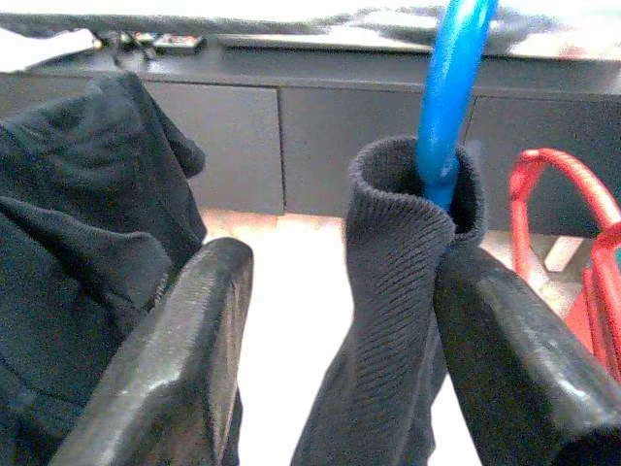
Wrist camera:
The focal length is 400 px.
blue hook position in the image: (449,87)
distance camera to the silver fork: Silver fork not found
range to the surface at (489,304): 6.9 centimetres
